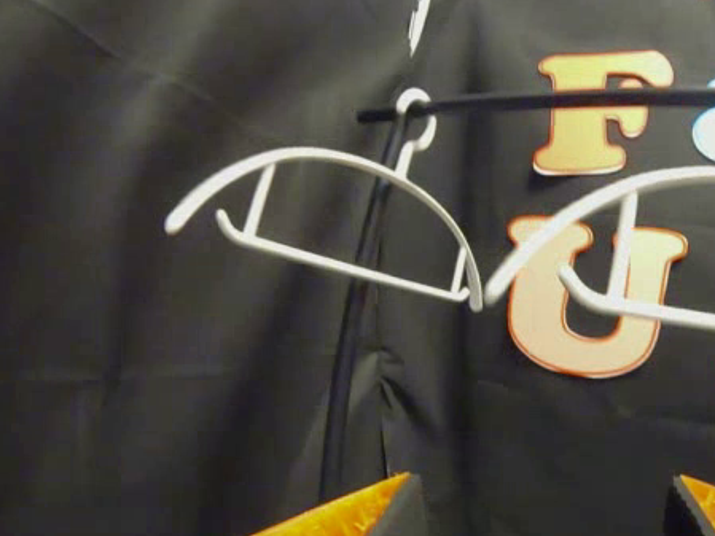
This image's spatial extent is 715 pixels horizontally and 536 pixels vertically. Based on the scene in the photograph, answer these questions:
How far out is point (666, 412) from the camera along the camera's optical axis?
2.214ft

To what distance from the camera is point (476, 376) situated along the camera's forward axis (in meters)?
0.847

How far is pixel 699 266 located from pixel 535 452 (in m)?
0.459

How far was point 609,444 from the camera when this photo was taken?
713 millimetres

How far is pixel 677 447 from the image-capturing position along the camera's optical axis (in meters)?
0.659

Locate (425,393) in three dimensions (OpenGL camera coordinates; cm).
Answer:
(11.5, -26.2, -90.9)

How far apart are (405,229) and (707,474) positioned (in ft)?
2.441

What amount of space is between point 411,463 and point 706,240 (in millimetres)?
713

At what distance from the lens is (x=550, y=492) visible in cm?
75.3

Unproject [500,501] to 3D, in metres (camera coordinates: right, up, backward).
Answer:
(0.220, -0.482, -0.806)

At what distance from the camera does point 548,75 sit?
874 millimetres

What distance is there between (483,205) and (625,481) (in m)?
0.610

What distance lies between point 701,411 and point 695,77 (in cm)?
71.6

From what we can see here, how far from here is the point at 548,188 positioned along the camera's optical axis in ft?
2.754

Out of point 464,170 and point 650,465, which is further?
point 464,170

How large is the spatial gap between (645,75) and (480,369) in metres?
0.705

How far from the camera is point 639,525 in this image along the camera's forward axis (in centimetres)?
67.5

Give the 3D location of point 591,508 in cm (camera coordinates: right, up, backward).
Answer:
(35.6, -47.8, -71.5)

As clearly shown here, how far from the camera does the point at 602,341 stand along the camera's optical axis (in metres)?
0.732
